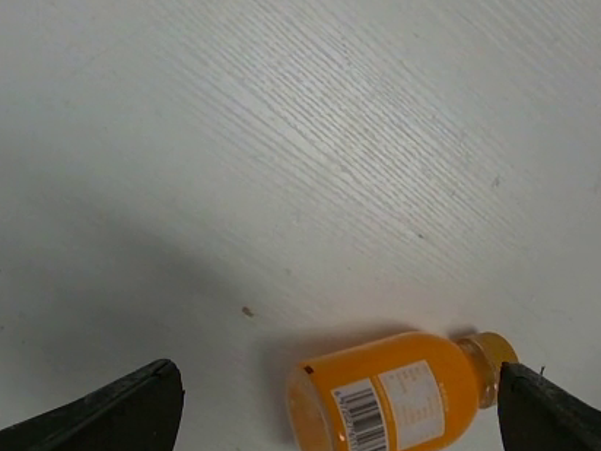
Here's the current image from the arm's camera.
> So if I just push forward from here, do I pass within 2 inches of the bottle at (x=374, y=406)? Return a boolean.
false
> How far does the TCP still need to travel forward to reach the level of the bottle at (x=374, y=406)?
Around 1.7 inches forward.
